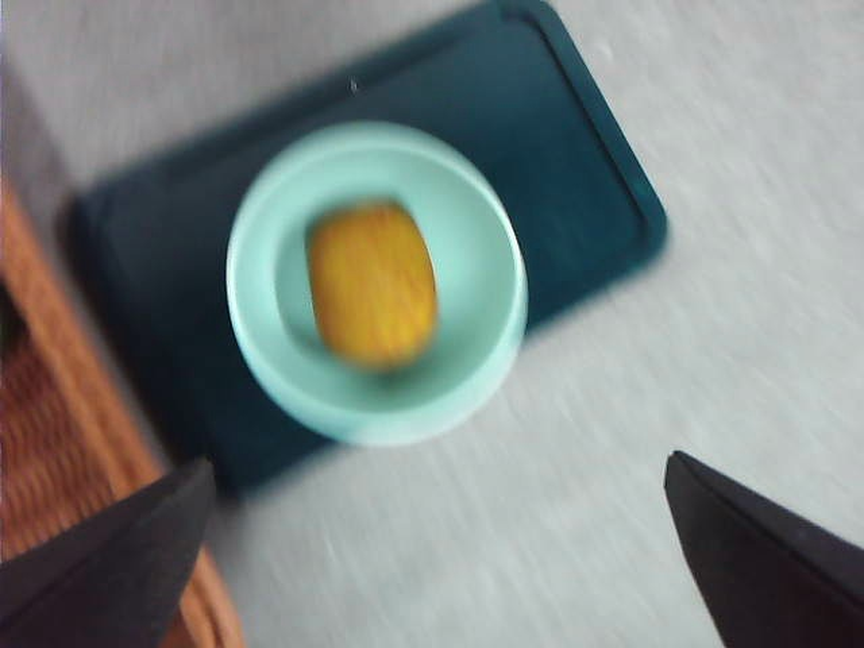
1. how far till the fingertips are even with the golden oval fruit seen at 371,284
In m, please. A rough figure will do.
Around 0.15 metres
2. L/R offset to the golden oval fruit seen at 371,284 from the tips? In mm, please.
31 millimetres to the left
